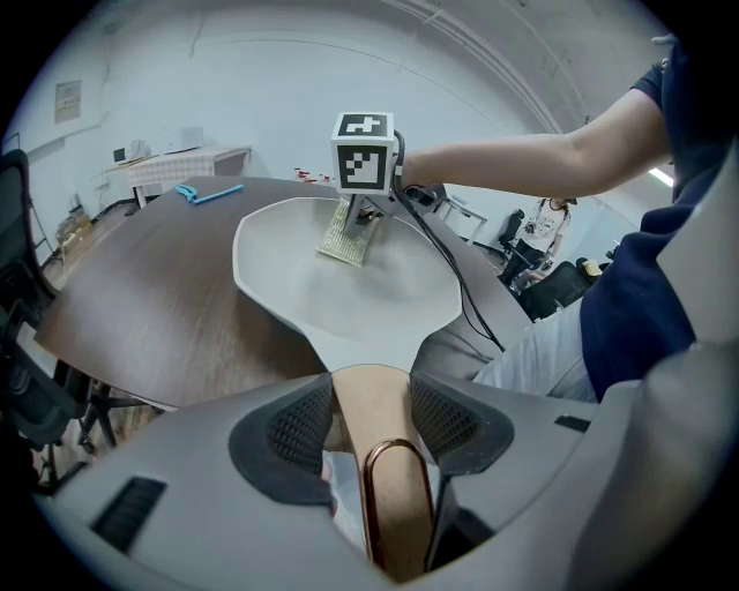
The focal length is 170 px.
* **camera range to point column 282, row 396:** 2.8 inches
* **camera range to point column 275, row 254:** 9.5 inches
* **camera range to point column 450, row 202:** 82.6 inches
